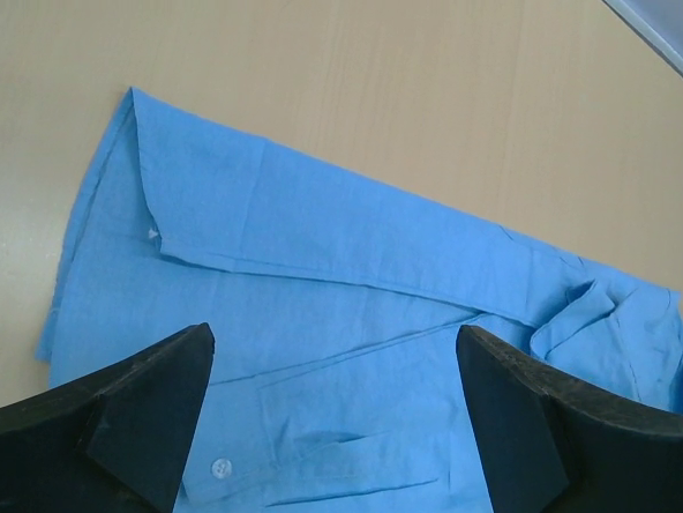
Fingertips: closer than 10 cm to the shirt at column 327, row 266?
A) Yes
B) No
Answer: B
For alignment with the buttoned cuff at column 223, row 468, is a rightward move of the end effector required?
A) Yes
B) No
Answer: B
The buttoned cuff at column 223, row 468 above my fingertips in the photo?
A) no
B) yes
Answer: A
